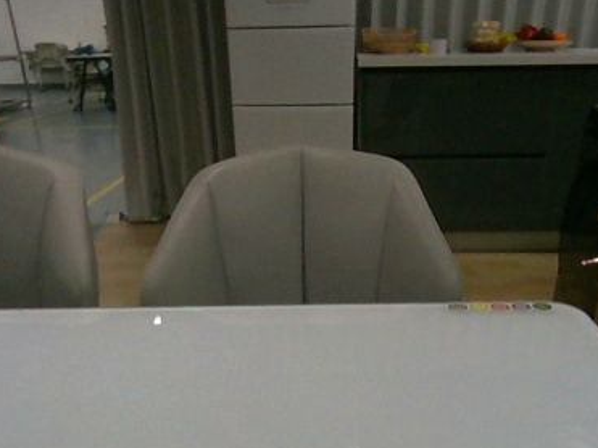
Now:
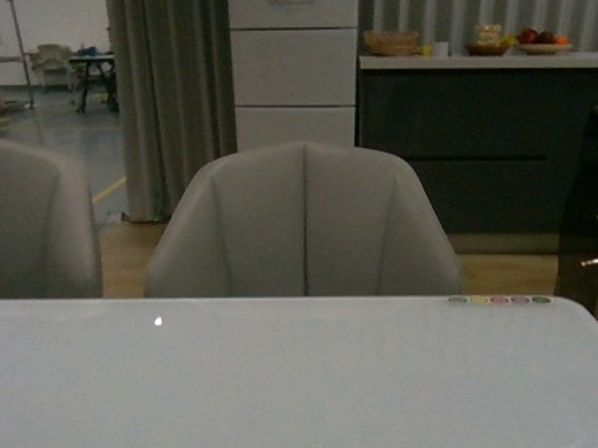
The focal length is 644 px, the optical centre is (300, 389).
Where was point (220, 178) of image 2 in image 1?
[216, 183]
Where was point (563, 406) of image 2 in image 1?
[565, 419]
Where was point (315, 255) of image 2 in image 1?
[313, 261]
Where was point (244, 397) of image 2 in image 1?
[241, 410]
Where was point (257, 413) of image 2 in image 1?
[254, 427]
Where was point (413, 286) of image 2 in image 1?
[412, 291]
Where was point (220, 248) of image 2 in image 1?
[217, 255]
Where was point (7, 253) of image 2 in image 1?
[2, 261]
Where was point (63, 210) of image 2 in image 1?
[58, 217]
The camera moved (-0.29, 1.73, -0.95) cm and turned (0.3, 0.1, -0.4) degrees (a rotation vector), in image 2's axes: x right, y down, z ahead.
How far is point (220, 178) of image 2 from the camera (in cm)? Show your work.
In image 1: (216, 183)
Lens distortion: small
Without the rotation = (216, 183) rotated by (-0.3, -0.1, 0.4) degrees = (216, 186)
Shift in y = 186 - 178 = 8 px, too small to triangulate
Depth by eye ≈ 99.4 cm
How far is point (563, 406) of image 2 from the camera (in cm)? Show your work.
In image 1: (565, 419)
Lens distortion: small
Without the rotation = (565, 419) rotated by (-0.3, -0.1, 0.4) degrees = (564, 424)
Shift in y = 424 - 406 = 18 px
Pixels from centre = 424 - 389 = 35 px
Depth = (focal length * move down - pixels from centre * move ahead) / shift = (644 * 1.73 - 35 * (-0.95)) / 18 = (1114.12 - (-33.25)) / 18 = 1147.37 / 18 = 63.7 cm
